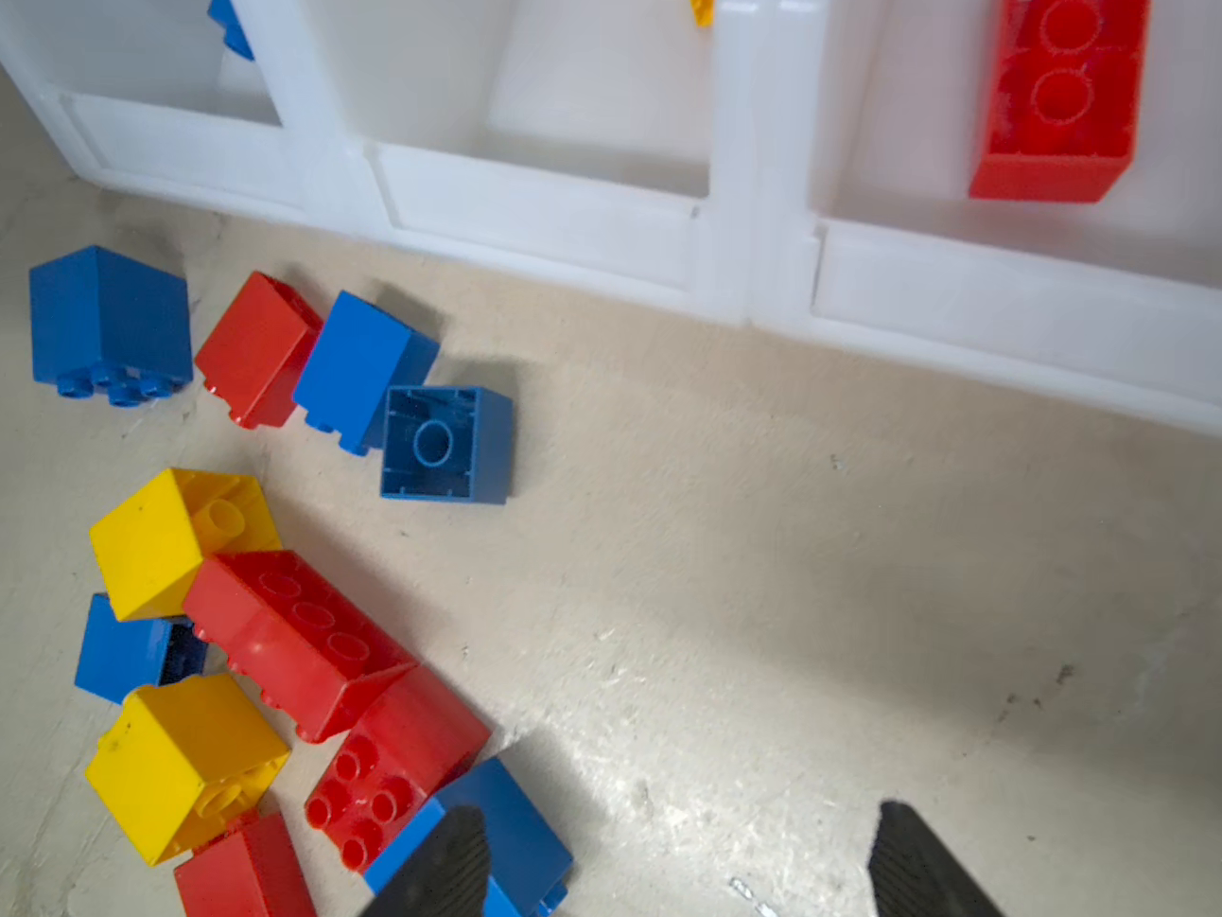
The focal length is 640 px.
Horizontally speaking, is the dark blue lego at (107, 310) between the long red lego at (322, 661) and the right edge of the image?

no

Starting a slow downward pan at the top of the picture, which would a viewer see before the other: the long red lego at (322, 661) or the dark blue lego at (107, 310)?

the dark blue lego

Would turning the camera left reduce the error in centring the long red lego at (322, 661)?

yes

